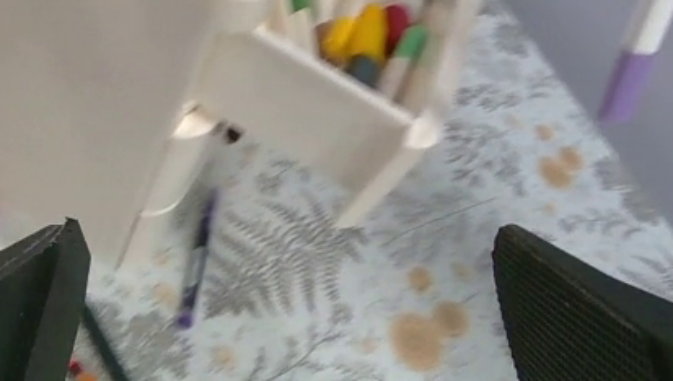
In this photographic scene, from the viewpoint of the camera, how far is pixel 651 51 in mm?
261

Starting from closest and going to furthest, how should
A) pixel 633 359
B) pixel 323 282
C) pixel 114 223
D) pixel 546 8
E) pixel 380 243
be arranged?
pixel 633 359
pixel 114 223
pixel 323 282
pixel 380 243
pixel 546 8

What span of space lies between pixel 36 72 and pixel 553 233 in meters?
0.50

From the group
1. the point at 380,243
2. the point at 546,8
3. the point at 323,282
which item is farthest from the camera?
the point at 546,8

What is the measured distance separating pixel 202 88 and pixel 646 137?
0.65 m

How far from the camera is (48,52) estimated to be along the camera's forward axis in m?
0.34

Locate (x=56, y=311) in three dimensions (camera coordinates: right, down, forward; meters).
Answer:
(-0.052, 0.022, 0.128)

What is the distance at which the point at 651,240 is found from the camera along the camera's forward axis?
2.416 feet

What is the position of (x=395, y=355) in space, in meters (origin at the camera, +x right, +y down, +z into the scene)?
(0.042, 0.121, 0.528)

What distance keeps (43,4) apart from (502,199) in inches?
18.65

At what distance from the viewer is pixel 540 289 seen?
123 millimetres

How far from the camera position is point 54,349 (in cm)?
12.7

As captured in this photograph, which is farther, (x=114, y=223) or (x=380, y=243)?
(x=380, y=243)

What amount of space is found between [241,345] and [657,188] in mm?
548

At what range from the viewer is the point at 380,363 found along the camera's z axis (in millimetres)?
519

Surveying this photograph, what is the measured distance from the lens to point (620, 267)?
0.69m

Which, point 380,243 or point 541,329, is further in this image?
point 380,243

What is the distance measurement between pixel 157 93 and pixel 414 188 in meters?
0.34

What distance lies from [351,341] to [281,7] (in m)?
0.24

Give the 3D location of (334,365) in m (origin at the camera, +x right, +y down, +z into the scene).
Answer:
(-0.002, 0.122, 0.502)

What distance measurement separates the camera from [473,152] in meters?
0.69

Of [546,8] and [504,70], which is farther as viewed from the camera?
[546,8]

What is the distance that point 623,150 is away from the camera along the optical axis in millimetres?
825
